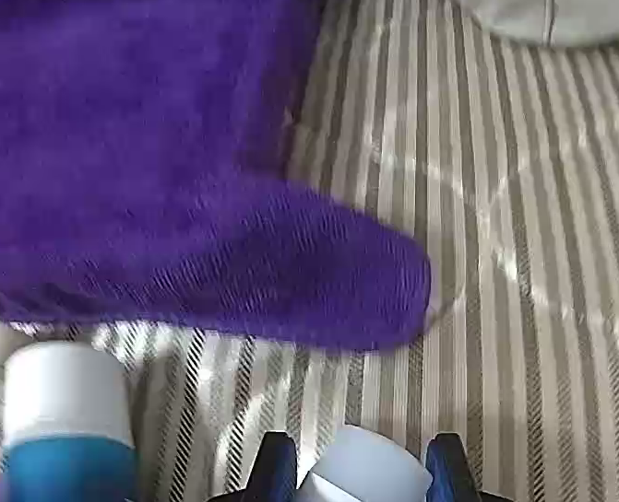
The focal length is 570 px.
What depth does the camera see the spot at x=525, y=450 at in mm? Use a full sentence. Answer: The z-distance from the camera to the spot at x=525, y=450 is 132 mm.
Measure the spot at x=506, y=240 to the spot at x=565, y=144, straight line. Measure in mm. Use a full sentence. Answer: The spot at x=565, y=144 lies at a distance from the spot at x=506, y=240 of about 50 mm.
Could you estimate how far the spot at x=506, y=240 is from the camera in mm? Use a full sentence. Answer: The camera's distance to the spot at x=506, y=240 comes out to 168 mm.
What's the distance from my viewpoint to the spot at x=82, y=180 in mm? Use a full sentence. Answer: The spot at x=82, y=180 appears at a camera distance of 210 mm.
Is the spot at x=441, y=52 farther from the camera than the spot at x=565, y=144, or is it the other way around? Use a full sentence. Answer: Out of the spot at x=441, y=52 and the spot at x=565, y=144, the one further from the camera is the spot at x=441, y=52.
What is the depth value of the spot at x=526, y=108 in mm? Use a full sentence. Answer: The depth at the spot at x=526, y=108 is 198 mm.
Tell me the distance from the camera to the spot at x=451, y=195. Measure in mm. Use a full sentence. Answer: The camera sees the spot at x=451, y=195 at a depth of 181 mm.
